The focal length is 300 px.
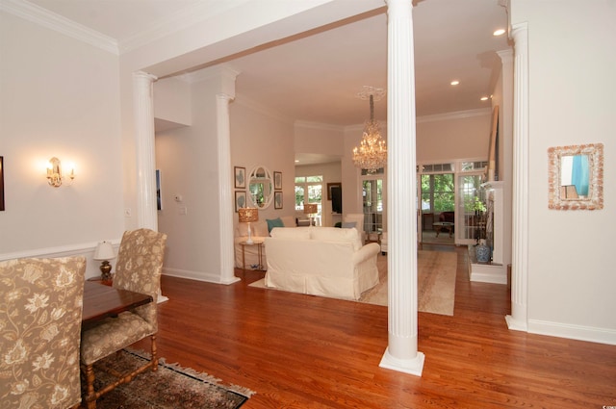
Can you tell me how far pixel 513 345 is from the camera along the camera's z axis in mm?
2830

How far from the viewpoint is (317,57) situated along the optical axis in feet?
15.6

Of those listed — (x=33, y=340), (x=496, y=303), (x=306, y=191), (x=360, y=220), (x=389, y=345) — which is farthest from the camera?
(x=306, y=191)

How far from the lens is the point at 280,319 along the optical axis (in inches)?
141

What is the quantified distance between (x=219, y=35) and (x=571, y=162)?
3.83m

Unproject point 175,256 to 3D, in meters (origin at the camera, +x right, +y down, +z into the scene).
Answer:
(-2.50, 0.98, 5.72)

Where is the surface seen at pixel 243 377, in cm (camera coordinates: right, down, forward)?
(-52, 140, 245)

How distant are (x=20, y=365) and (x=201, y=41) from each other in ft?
11.0

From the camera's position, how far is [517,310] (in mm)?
3191

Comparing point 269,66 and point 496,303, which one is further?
point 269,66

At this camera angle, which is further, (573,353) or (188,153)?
(188,153)

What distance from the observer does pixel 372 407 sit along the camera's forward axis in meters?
2.06

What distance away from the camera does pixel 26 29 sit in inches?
133

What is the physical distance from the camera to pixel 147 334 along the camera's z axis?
7.80 feet

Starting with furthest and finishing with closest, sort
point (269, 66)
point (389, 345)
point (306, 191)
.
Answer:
point (306, 191), point (269, 66), point (389, 345)

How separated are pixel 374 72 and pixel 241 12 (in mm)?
2899

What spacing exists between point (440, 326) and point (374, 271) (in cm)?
158

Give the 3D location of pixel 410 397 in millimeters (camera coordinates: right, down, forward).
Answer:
(727, 1372, 2150)

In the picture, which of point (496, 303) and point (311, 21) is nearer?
point (311, 21)

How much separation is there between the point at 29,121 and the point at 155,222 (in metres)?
1.77

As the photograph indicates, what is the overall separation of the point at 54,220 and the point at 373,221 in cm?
780

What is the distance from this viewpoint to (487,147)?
26.0ft

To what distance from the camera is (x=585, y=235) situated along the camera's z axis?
2871mm
